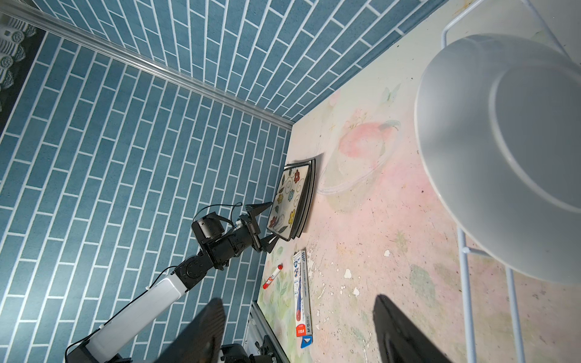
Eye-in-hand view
the round plate located at 503,150 z-depth: 126 millimeters
further back: the surface at 249,299 or the surface at 281,275: the surface at 249,299
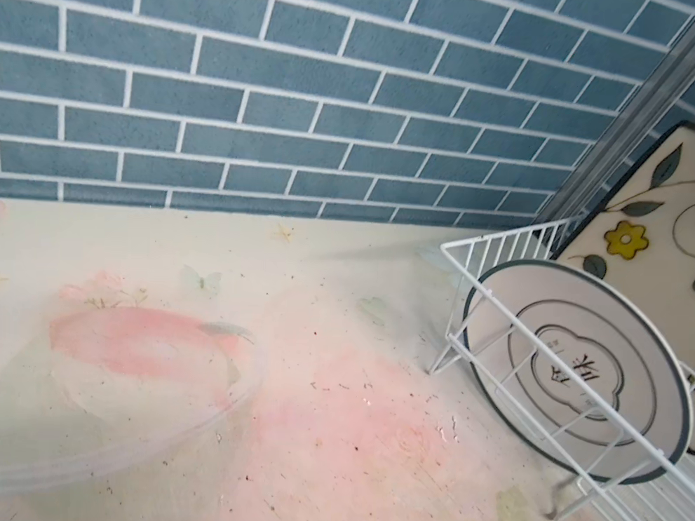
the surface at 581,31 z-depth: 688 millimeters
further back: the surface at 447,415 or the surface at 460,519: the surface at 447,415
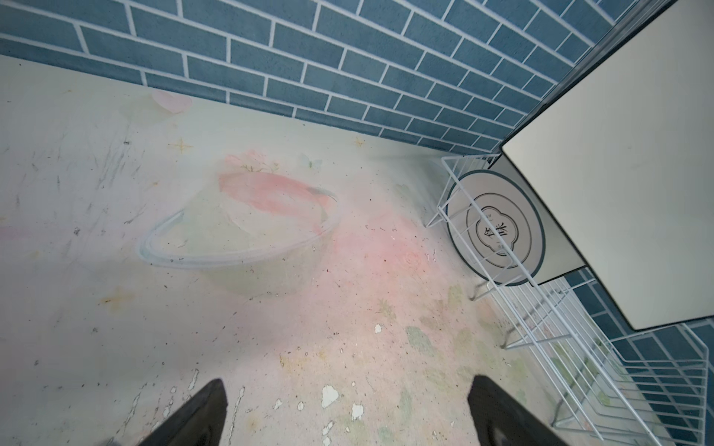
the round plate located at 502,229 z-depth: 384 millimeters
further back: the surface at 376,364 or the surface at 500,418: the surface at 376,364
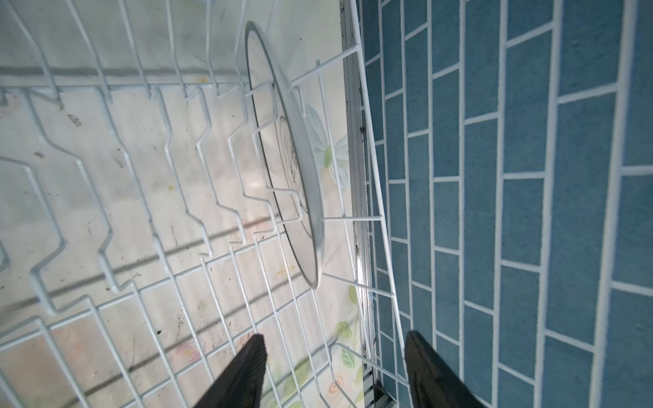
the surface at 396,115 z-depth: 358 millimeters
